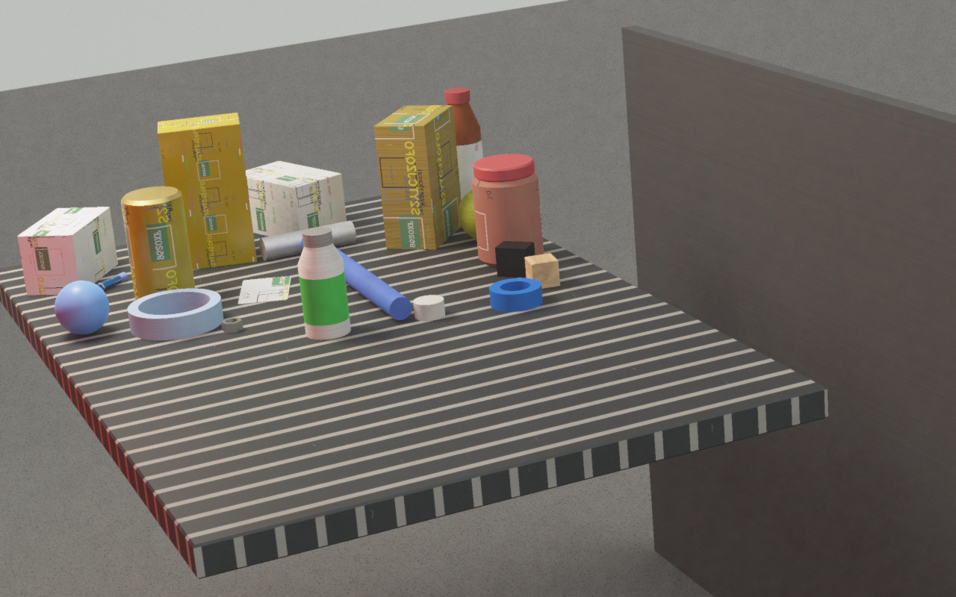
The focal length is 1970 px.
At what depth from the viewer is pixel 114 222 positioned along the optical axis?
15.853 feet

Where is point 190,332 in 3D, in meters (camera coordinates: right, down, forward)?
(-0.298, 0.035, 2.034)

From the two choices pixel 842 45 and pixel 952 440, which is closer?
pixel 952 440

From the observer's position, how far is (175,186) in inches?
87.95

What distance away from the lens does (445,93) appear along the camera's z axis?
2.343 m

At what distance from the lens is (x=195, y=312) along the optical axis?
2035 mm

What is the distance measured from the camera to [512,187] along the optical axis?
7.009 ft

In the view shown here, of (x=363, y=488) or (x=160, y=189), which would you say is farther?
(x=160, y=189)

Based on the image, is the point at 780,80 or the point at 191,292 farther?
the point at 780,80

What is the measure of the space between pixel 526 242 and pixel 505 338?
221 mm

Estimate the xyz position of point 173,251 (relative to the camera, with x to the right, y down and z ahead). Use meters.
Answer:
(-0.328, -0.050, 2.119)

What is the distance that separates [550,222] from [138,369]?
2.609 m

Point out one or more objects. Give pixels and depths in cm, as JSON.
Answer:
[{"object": "box", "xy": [210, 186], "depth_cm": 224.0}]

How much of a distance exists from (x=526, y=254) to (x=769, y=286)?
1.285 feet

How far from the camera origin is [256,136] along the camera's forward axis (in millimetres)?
5595

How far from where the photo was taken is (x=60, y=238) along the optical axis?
2.193 meters

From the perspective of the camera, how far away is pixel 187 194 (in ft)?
7.345

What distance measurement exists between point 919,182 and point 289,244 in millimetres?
716
